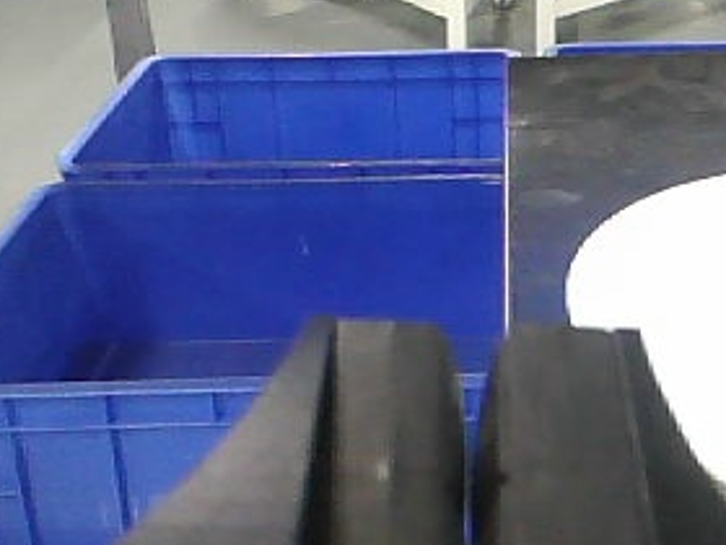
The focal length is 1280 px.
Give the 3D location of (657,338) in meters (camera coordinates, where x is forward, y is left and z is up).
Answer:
(0.392, -0.089, -0.020)

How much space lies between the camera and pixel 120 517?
0.872 m

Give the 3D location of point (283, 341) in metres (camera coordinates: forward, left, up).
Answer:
(1.130, 0.068, -0.059)

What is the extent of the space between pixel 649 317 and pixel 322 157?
98.3cm

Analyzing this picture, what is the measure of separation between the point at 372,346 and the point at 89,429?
29.74 inches

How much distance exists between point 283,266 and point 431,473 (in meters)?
1.012

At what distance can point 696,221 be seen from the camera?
42.7cm

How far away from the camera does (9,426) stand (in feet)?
2.759

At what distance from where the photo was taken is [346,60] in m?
1.324

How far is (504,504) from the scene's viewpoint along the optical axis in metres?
0.091

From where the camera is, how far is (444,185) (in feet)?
3.621

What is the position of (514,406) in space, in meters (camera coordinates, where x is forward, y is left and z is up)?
(0.100, -0.012, -0.010)

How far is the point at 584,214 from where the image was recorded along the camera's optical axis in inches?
18.74

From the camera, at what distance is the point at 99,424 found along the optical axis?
2.749 ft

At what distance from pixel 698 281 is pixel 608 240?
32mm

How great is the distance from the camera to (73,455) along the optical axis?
2.791 feet

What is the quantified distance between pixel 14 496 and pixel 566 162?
19.80 inches
